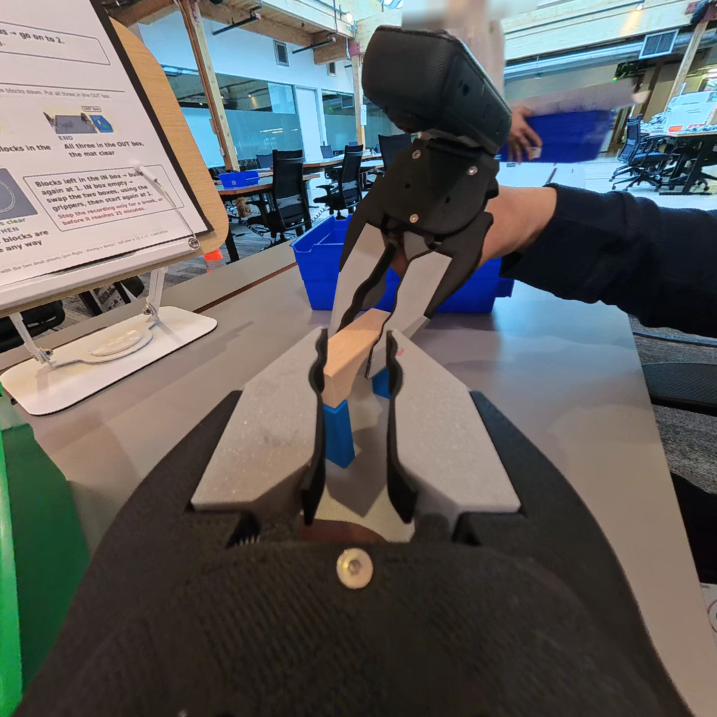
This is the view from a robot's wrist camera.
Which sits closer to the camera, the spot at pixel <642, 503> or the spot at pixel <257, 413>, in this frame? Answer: the spot at pixel <257, 413>
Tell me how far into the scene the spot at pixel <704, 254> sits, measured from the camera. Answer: about 9.3in
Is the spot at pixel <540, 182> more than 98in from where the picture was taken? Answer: no
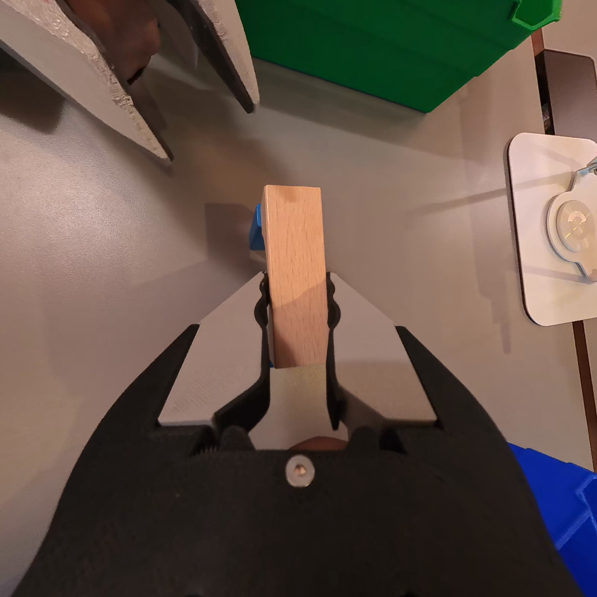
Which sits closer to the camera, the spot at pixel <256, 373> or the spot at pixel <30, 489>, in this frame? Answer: the spot at pixel <256, 373>
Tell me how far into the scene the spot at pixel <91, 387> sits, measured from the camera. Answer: about 6.9in
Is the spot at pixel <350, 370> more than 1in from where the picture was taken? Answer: yes
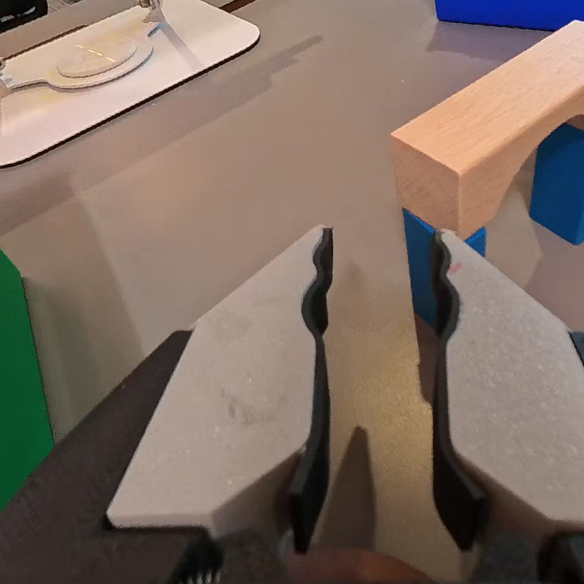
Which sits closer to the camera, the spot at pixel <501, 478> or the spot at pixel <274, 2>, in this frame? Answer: the spot at pixel <501, 478>
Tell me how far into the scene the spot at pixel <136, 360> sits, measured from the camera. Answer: about 9.3in
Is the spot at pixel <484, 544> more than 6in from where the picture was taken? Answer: no
